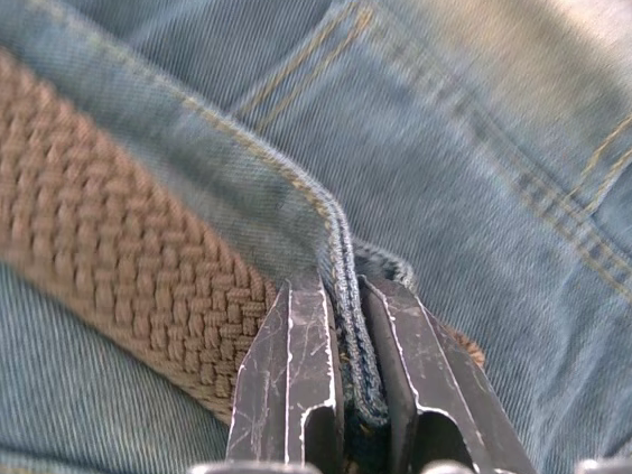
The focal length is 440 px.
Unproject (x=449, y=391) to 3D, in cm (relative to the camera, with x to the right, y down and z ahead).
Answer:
(1.8, 2.1, 6.1)

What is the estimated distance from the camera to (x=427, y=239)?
0.116 metres

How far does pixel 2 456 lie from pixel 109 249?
0.169 feet

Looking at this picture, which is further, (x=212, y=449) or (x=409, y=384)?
(x=212, y=449)

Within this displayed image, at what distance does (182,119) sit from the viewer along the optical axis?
102 millimetres

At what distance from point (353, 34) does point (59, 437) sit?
12.3 centimetres

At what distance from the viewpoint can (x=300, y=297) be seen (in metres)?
0.078

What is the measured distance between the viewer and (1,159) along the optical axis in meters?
0.088

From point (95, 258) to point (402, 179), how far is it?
0.076 metres

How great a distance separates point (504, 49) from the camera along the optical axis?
0.130 meters

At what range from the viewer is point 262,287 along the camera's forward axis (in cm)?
9.9

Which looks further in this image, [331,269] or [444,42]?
[444,42]

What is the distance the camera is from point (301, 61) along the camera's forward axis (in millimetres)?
118

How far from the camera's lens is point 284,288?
8.2 centimetres

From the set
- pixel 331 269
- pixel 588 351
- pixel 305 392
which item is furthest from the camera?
pixel 588 351

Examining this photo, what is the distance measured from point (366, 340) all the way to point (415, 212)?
2.07 inches

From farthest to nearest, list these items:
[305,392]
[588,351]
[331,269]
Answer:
[588,351] → [331,269] → [305,392]

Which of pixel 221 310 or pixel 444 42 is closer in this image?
pixel 221 310

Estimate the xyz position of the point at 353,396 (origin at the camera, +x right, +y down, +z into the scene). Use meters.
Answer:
(0.006, 0.024, 0.068)

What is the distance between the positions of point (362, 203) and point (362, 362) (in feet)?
0.179

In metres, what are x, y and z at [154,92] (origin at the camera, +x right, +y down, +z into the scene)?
(-0.039, -0.035, 0.105)

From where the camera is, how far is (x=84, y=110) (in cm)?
9.9

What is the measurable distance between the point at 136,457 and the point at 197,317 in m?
0.037
